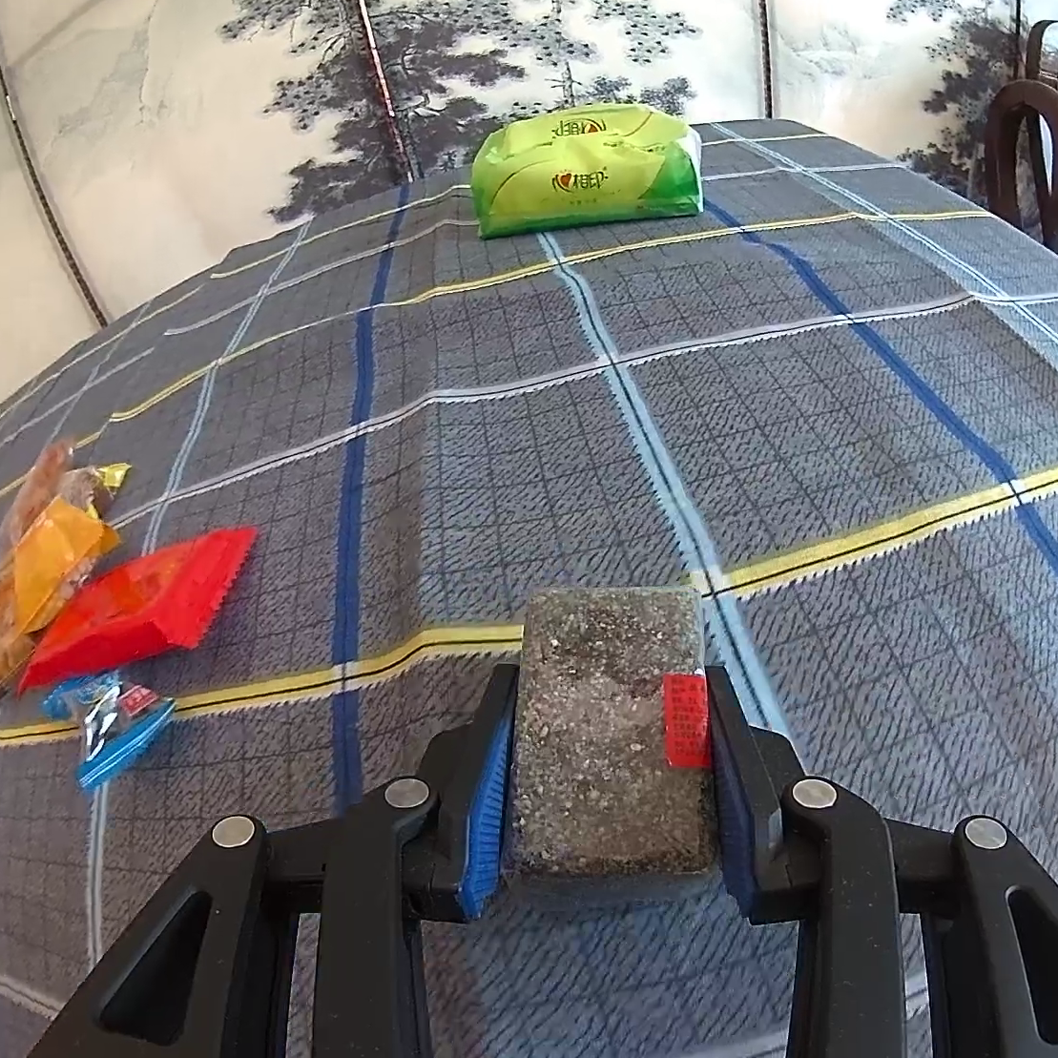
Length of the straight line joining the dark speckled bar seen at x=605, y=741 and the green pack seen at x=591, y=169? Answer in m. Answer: The segment joining the dark speckled bar seen at x=605, y=741 and the green pack seen at x=591, y=169 has a length of 0.311 metres.
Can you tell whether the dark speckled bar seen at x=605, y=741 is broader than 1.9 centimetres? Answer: Yes.
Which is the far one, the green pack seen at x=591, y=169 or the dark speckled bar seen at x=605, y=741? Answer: Depth comparison of the green pack seen at x=591, y=169 and the dark speckled bar seen at x=605, y=741: the farther is the green pack.
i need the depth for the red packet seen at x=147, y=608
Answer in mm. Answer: The red packet seen at x=147, y=608 has a depth from the camera of 143 millimetres.
